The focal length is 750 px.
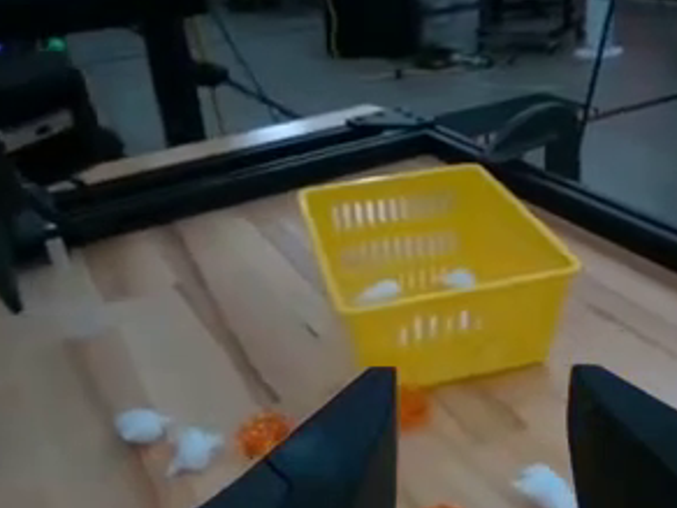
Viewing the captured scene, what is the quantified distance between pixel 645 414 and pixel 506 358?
274 mm

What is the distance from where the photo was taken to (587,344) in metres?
0.37

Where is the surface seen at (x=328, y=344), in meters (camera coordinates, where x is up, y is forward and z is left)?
(-0.049, 0.404, 0.004)

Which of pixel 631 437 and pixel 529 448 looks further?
pixel 529 448

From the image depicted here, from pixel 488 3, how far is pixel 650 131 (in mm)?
1900

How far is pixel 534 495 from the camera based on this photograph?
0.28m

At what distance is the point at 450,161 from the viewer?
62.1cm

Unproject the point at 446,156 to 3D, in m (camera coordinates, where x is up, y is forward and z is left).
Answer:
(0.081, 0.627, -0.092)

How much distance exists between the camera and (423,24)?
4.58 metres

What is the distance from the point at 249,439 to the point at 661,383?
19.0 centimetres

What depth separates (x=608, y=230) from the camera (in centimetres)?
47.2

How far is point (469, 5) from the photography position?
195.66 inches

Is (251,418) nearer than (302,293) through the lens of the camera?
Yes

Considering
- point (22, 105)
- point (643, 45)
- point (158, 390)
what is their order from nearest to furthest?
1. point (22, 105)
2. point (158, 390)
3. point (643, 45)

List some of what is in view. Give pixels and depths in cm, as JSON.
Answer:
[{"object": "yellow bin", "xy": [437, 265], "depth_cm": 45.9}]

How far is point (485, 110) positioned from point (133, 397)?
326.0cm

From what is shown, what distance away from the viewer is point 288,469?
73 mm

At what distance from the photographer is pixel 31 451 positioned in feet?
1.16
